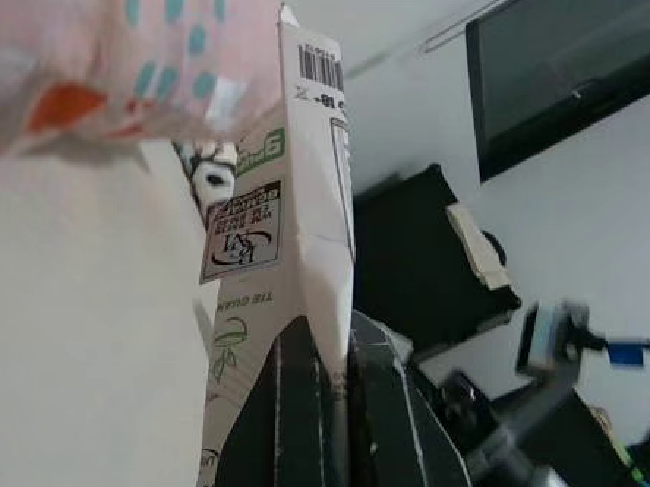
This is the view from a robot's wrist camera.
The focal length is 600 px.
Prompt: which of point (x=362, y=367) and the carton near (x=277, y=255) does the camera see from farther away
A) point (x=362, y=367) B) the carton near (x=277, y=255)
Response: B)

